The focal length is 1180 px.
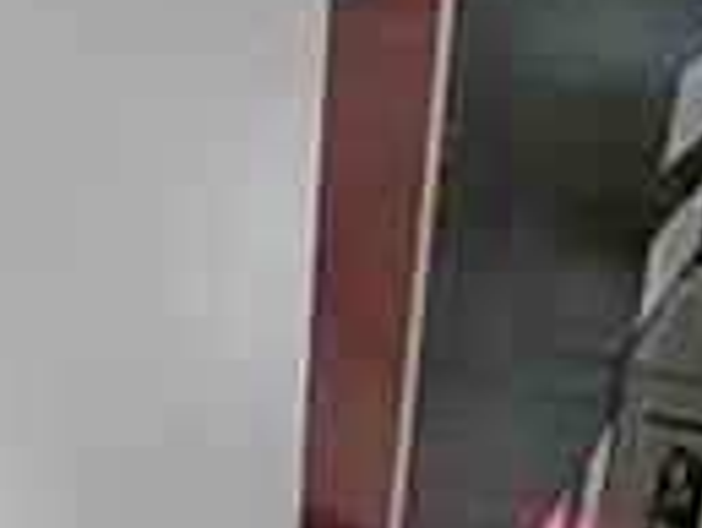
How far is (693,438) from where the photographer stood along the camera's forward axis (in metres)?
7.715

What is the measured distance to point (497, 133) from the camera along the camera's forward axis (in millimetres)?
3745

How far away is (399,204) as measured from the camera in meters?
3.157

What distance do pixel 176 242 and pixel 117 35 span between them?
0.100 meters

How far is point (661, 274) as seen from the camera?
6.519 meters

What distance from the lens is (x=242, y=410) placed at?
58.1 centimetres

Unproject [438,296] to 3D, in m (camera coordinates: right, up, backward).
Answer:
(0.242, -0.098, -3.542)

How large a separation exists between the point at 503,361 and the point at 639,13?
165.2cm

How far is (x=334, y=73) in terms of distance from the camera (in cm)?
266.0

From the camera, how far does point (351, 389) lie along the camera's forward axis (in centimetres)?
309.9

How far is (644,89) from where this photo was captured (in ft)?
17.364

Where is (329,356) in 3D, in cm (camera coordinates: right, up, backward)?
(-6.3, -23.1, -295.1)

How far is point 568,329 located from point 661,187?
1.309m

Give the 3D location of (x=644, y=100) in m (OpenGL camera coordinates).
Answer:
(1.243, 0.702, -5.351)

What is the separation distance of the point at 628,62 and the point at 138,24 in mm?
4733

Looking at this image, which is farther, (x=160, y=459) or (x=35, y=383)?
(x=160, y=459)

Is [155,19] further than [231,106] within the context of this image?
No

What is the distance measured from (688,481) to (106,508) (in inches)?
296.71

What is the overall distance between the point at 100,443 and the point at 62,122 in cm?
13.8

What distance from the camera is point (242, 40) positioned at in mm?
512
